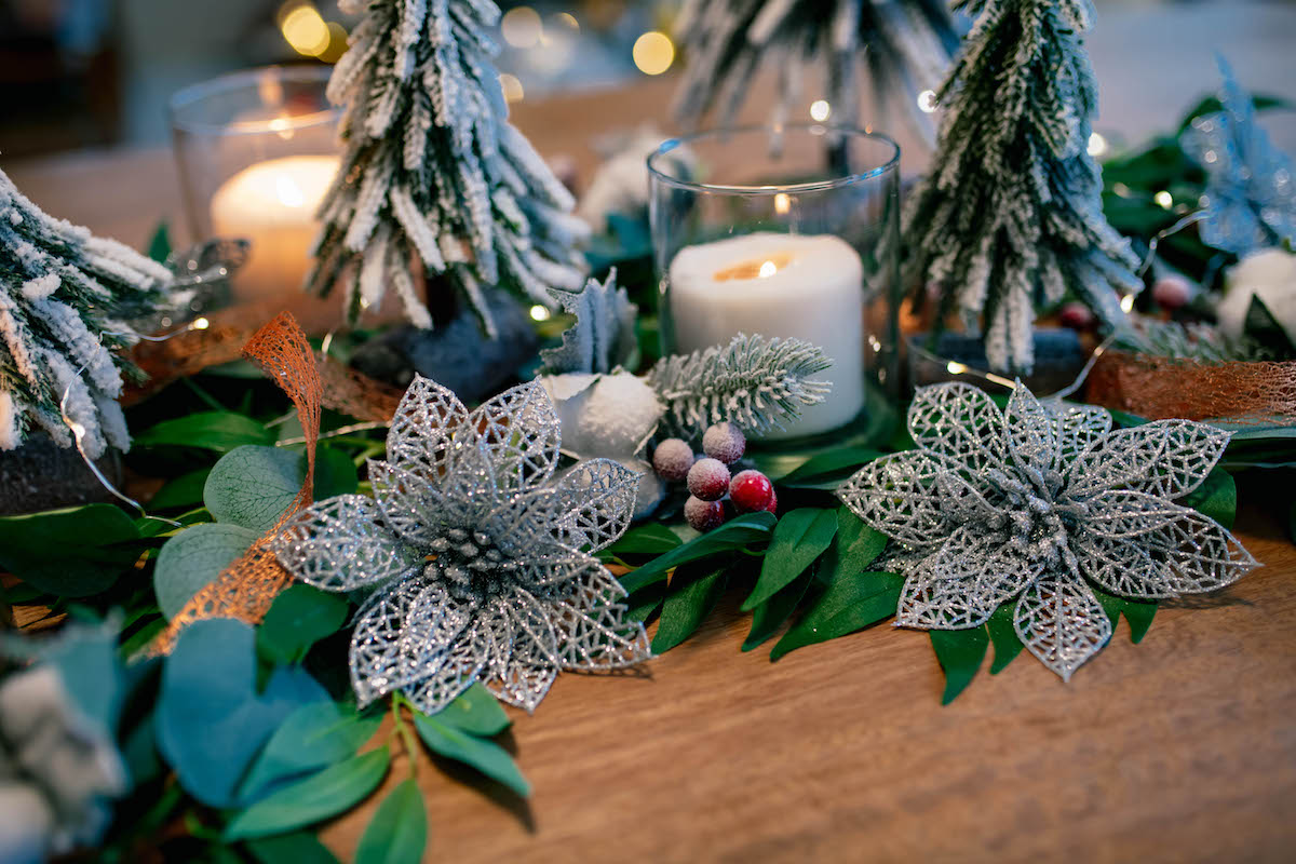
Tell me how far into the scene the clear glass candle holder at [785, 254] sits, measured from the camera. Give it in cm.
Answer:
Approx. 57.7 cm.
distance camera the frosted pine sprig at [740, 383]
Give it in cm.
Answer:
Approx. 52.1 cm.
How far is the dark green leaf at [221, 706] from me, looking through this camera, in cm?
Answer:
Approx. 43.3 cm.
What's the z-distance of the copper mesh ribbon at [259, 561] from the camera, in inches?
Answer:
Approx. 18.9 in.
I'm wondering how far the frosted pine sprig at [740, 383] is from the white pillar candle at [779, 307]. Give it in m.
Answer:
Approx. 0.051 m.
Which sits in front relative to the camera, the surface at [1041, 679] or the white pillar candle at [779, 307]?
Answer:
The surface at [1041, 679].
